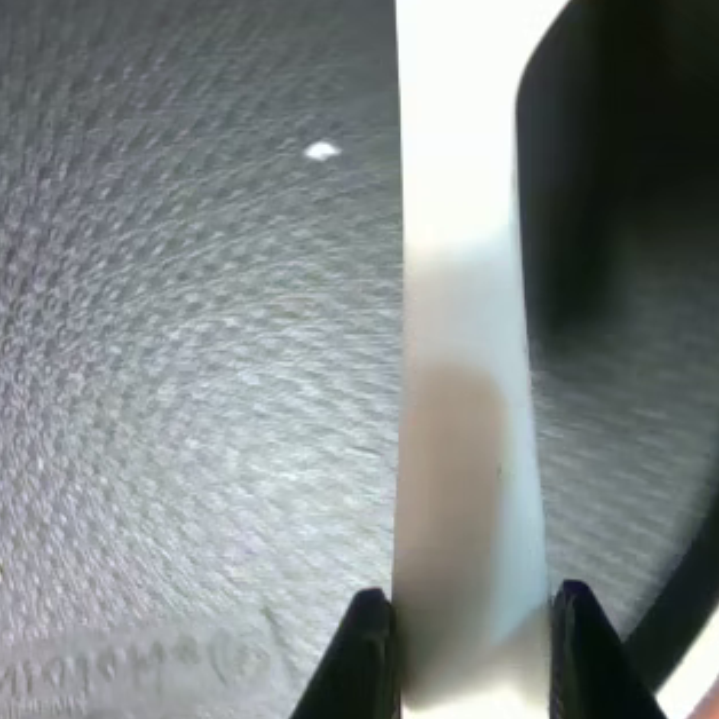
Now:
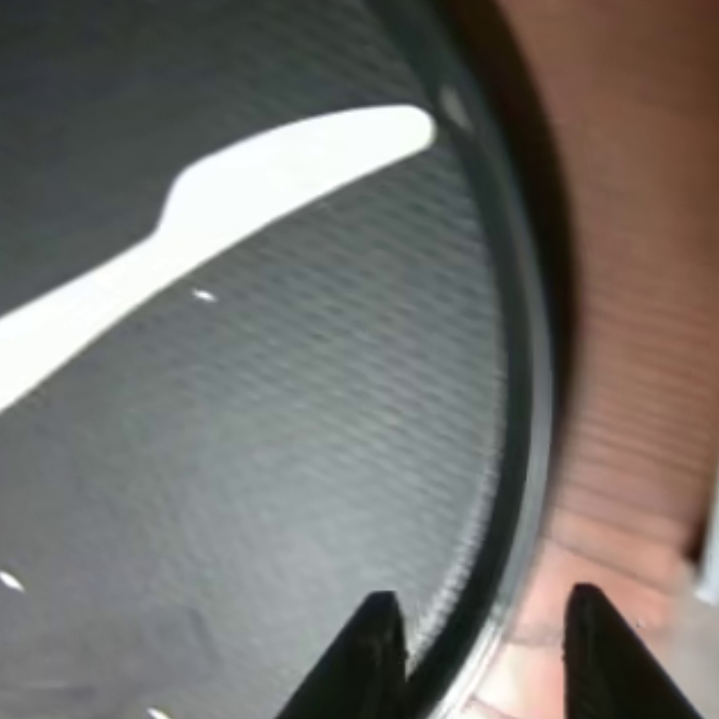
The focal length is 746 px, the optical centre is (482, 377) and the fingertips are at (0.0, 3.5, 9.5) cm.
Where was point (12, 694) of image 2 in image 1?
out of view
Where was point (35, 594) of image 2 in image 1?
[32, 585]
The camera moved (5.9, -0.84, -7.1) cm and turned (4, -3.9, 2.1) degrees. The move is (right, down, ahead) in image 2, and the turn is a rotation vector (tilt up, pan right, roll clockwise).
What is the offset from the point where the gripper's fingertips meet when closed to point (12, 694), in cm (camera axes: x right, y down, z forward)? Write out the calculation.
Match in image 1: out of view, so can't triangulate
Depth by eye ≈ 25.8 cm
Right of the camera ≈ -16.5 cm
Down from the camera ≈ 11.2 cm
Offset = (right, down, depth) - fingertips = (-16.5, 11.2, 25.8) - (0.0, 3.5, 9.5) = (-16.5, 7.7, 16.3) cm
Between the fingers? no
